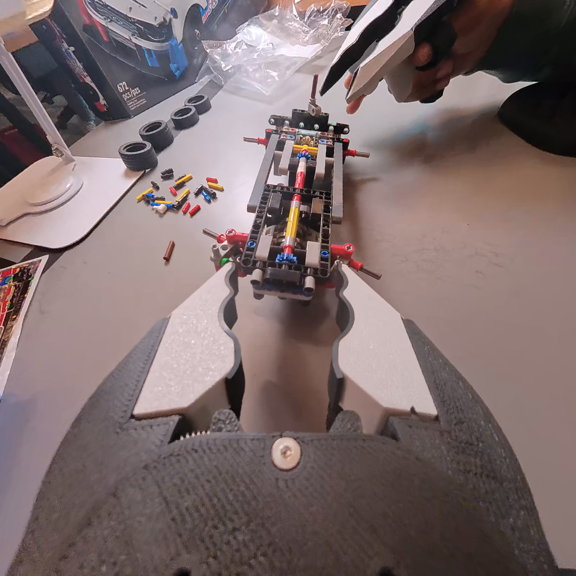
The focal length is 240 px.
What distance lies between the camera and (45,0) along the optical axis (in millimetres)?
262

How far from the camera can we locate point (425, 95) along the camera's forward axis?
275 mm

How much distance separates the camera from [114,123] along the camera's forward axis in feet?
1.448

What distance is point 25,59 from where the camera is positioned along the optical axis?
1.222m

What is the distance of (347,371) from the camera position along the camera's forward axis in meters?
0.072

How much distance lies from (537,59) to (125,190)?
492 millimetres

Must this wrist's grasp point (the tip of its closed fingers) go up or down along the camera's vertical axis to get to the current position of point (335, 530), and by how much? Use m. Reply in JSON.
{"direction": "down", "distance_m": 0.055}

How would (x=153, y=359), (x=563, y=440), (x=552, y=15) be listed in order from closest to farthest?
1. (x=153, y=359)
2. (x=563, y=440)
3. (x=552, y=15)

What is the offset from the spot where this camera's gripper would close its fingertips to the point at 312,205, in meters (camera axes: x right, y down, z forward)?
(0.019, -0.049, 0.033)

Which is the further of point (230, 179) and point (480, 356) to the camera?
point (230, 179)

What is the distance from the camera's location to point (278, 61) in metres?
0.431

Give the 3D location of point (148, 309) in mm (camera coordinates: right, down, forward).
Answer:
(-125, 19, 218)

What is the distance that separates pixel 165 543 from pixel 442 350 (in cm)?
17.9

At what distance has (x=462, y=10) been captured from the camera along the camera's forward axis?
216mm

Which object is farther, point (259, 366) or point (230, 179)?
point (230, 179)

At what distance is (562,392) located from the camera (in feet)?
0.473

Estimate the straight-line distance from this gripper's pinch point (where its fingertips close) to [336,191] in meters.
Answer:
0.086

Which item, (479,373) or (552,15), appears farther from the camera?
(552,15)

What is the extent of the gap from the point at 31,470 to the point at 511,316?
0.346m

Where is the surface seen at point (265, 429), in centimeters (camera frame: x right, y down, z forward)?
(-1.4, 9.1, 15.6)

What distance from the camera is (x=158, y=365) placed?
0.240 ft

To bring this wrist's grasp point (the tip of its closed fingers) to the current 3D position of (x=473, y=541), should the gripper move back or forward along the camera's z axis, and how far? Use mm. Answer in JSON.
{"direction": "back", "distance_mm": 113}

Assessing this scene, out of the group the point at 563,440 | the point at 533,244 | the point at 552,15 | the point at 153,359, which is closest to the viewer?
the point at 153,359

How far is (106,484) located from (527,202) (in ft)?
1.076

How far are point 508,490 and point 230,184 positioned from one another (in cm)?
32.1

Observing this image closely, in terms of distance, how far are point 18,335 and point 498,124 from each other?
0.549m

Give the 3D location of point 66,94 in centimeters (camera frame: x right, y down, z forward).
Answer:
(-167.2, -146.4, 182.4)
